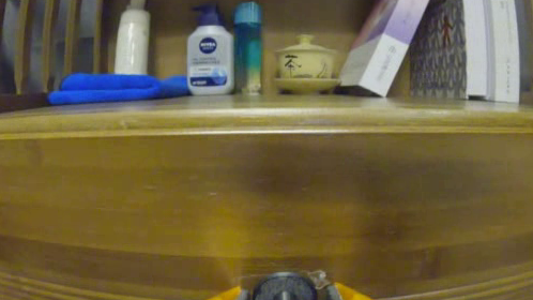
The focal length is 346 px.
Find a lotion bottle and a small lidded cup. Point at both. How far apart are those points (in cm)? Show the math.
Lotion bottle: pixel (210, 52), depth ≈ 45.2 cm
Small lidded cup: pixel (307, 64), depth ≈ 44.0 cm
Offset in the image plane ≈ 13.7 cm
Depth offset = 45.2 − 44.0 = 1.2 cm
Straight-line distance = √(offset in the image plane² + depth offset²) = √(13.7² + 1.2²) = 13.8 cm
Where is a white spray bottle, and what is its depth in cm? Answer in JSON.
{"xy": [132, 30], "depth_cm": 43.0}
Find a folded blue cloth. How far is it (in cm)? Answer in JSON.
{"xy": [112, 86], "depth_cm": 36.1}
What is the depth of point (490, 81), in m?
0.315
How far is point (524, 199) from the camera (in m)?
0.159
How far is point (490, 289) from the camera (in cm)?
17.0
